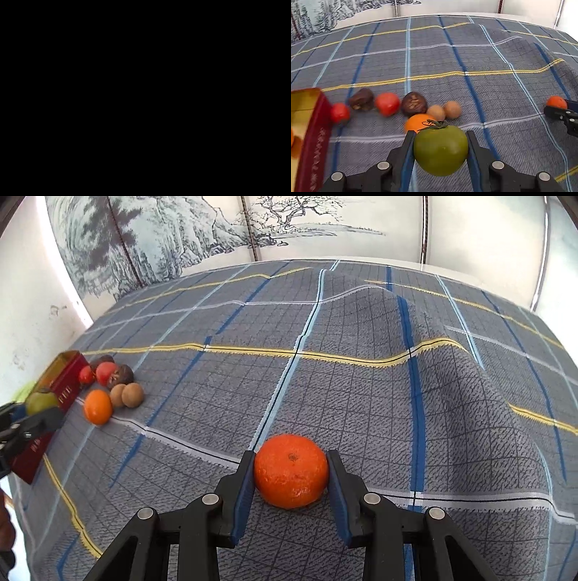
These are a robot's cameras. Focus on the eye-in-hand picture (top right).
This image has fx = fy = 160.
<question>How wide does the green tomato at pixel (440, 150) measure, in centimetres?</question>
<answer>3.5 centimetres.</answer>
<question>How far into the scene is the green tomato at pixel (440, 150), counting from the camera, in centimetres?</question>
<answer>9.0 centimetres.</answer>
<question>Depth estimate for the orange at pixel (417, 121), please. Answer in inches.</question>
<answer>6.9 inches.</answer>
